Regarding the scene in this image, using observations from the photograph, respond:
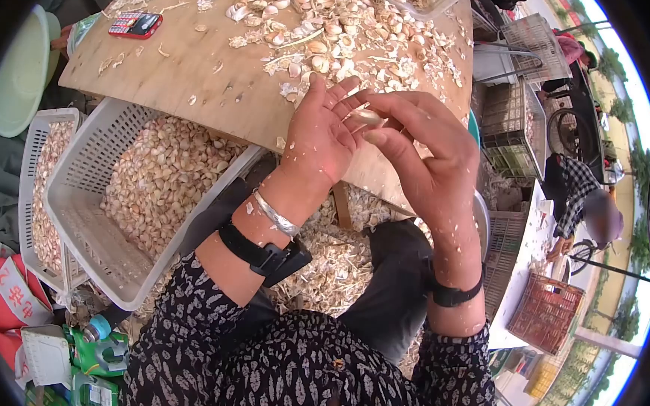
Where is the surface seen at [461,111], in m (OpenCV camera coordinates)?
(0.312, -0.212, 0.428)

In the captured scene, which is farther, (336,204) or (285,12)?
(336,204)

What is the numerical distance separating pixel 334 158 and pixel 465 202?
13.6 centimetres

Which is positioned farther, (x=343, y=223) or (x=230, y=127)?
(x=343, y=223)

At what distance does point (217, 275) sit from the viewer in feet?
0.662

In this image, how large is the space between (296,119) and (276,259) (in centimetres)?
14.4

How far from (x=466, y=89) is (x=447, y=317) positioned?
50.5 centimetres

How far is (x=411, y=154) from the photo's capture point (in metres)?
0.156

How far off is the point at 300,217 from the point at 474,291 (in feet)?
0.692

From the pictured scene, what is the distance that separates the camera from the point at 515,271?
27.24 inches

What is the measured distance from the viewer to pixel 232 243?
8.38 inches

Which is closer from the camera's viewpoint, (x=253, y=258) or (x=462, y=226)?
(x=462, y=226)

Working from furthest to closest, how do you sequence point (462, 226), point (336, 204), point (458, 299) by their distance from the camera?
1. point (336, 204)
2. point (458, 299)
3. point (462, 226)

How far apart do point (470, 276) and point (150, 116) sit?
761 millimetres

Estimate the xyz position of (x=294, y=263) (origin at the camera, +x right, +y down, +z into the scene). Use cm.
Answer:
(-3.6, 7.3, 26.8)

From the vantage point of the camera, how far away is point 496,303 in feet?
2.493

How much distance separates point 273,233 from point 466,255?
0.187m

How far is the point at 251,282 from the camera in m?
0.222

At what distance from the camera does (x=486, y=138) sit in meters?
0.987

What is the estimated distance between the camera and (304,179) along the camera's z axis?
0.220 m

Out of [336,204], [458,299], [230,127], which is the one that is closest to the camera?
[458,299]

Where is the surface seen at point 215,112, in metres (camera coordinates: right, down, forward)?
(-0.154, -0.132, 0.282)

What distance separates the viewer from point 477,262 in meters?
0.189
